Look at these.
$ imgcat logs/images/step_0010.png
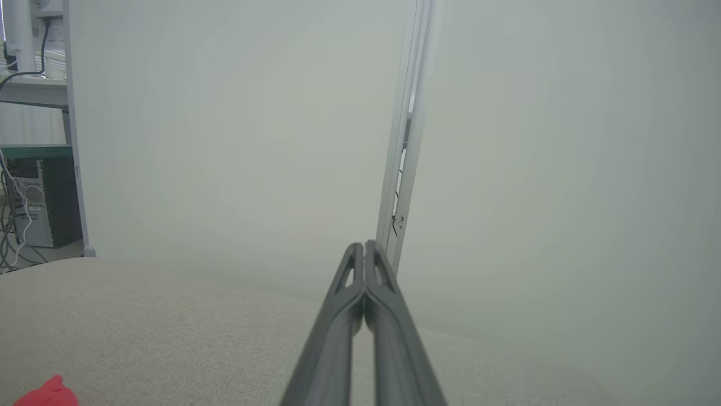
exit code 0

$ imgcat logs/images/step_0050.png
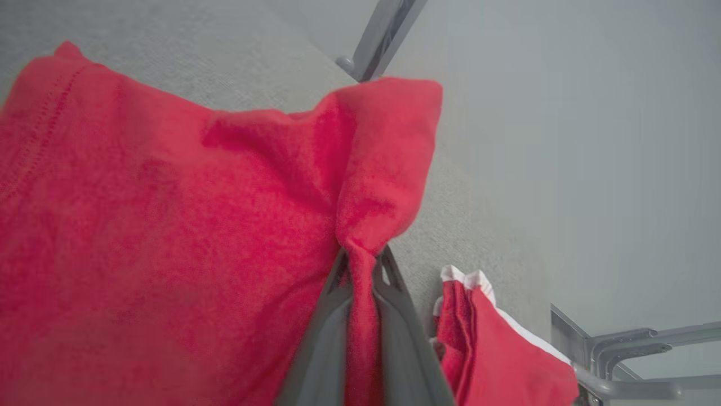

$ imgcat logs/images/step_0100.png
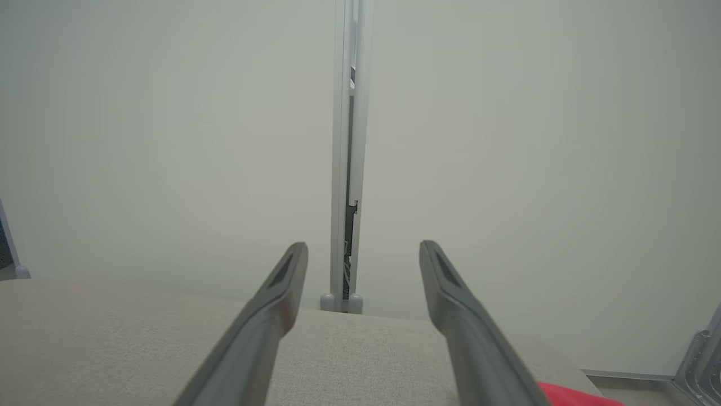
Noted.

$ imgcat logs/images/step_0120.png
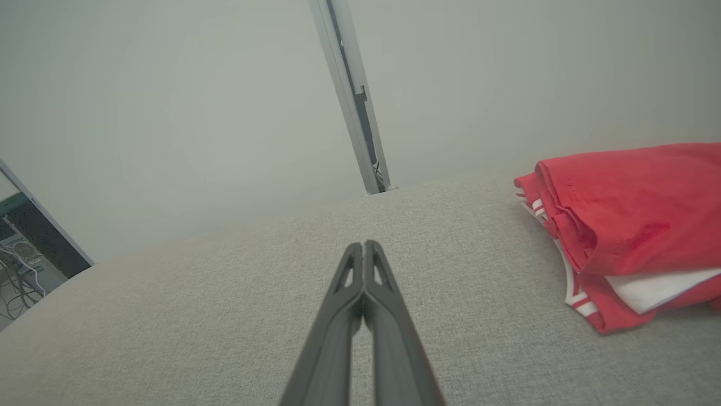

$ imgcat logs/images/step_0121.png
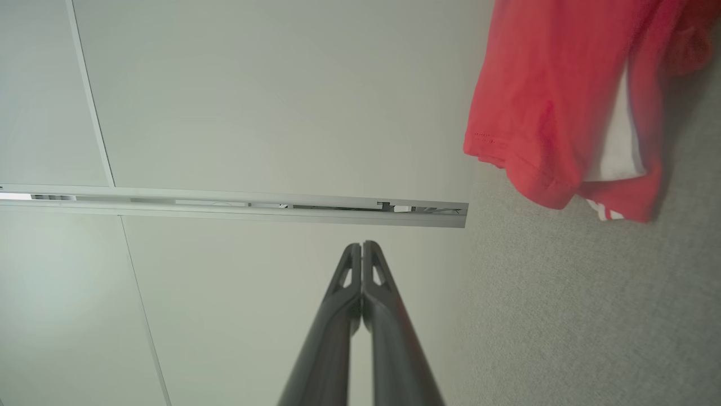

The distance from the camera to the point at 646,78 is 12.5 cm.
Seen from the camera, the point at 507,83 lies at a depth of 19.6 cm.
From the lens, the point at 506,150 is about 20.8 cm away.
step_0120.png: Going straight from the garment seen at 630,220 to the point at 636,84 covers 67.0 cm.
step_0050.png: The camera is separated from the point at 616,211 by 55.8 cm.
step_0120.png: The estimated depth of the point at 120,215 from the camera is 83.1 cm.
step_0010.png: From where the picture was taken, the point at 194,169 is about 79.5 cm away.
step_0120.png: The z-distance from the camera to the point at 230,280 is 34.2 cm.
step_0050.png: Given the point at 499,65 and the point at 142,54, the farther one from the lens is the point at 499,65.
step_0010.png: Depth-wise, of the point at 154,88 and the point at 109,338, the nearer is the point at 109,338.
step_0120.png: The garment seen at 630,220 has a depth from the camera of 18.7 cm.
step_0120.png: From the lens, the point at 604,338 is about 17.5 cm away.
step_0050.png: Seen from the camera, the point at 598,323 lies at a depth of 78.4 cm.
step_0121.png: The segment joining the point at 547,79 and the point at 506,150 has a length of 5.9 cm.
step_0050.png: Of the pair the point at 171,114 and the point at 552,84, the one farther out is the point at 552,84.
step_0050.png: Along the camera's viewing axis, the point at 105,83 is 13.9 cm out.
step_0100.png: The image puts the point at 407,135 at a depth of 64.3 cm.
